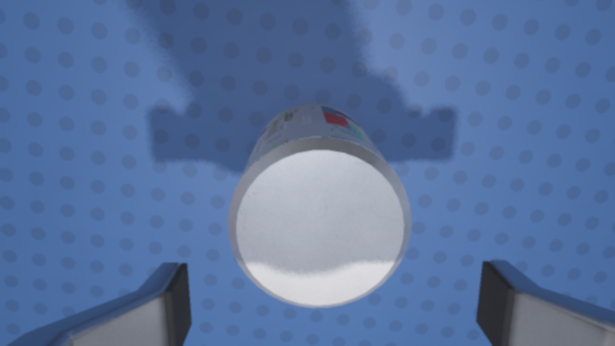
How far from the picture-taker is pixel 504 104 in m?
0.267

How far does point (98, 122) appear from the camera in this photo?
26.6 centimetres

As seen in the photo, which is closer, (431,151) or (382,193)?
(382,193)

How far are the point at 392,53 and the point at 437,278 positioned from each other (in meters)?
0.156

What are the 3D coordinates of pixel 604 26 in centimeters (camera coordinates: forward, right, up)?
(25.5, 17.6, 8.7)

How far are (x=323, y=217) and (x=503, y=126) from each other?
16.2cm

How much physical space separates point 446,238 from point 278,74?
156 millimetres

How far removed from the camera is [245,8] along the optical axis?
0.249 m

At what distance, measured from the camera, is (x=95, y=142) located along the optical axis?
0.270m

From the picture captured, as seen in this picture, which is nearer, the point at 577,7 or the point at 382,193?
the point at 382,193

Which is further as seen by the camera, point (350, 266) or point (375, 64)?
point (375, 64)

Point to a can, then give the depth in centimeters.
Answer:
[318, 210], 16.7 centimeters

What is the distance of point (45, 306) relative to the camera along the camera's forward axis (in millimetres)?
302

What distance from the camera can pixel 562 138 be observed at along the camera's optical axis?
0.274 m

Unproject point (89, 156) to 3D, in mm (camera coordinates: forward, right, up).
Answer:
(272, -137, 11)

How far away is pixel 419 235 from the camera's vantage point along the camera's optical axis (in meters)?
0.291

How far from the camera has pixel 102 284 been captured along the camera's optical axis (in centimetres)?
29.8

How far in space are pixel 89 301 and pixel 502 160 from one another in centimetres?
29.4
